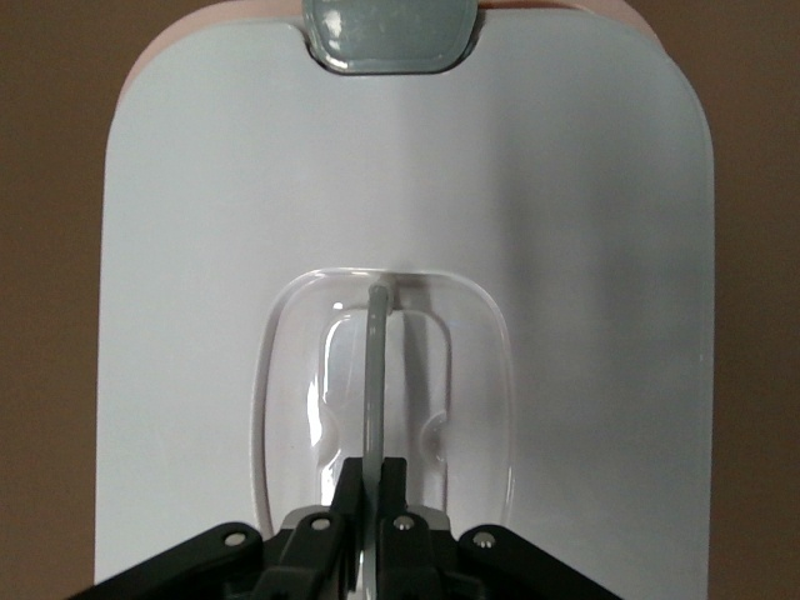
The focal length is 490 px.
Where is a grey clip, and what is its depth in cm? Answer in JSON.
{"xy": [359, 36], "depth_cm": 17.4}
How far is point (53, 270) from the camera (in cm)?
33.3
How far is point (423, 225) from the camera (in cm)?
17.6
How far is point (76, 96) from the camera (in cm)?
32.9
